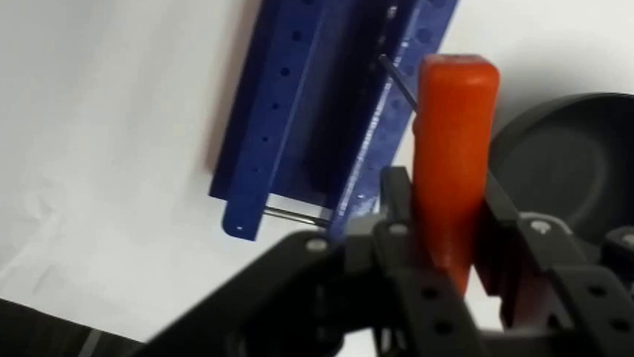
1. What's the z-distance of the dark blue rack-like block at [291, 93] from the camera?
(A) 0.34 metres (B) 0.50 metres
A
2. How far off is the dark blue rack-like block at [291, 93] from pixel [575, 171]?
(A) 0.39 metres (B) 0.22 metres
B
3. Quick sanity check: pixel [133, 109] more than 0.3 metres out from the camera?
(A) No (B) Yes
B
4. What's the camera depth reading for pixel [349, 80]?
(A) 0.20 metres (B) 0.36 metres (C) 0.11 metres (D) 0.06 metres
B
